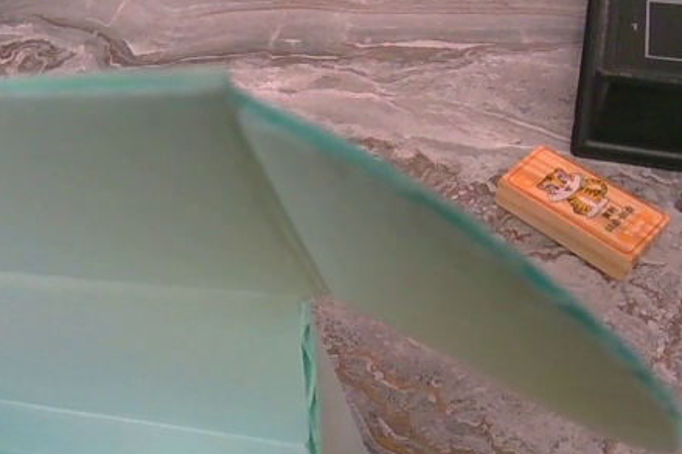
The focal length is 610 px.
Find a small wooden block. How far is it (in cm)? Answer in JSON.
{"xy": [567, 202], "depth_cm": 23.6}
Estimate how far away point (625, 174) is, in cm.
26.0
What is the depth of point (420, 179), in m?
0.269
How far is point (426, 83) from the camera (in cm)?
30.7
